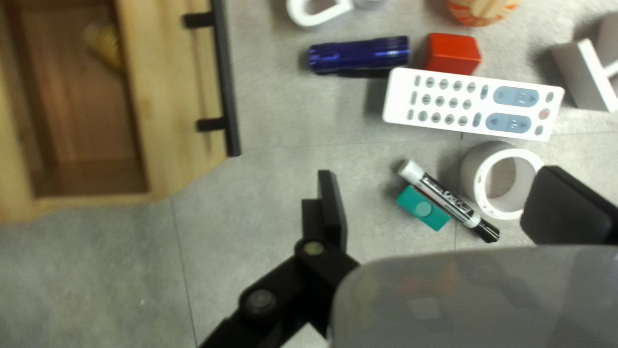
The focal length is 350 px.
[request] In this image, is the remote narrower than 87 mm?
[reply] yep
[request] what is distance of the desk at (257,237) to the camera
No need to be exact.
[reply] 391 mm
[request] Please tell me how long the remote is. No need to be exact.
[reply] 152 mm
[request] Estimate the distance from the camera to the green block. No need to be exact.
[reply] 340 mm
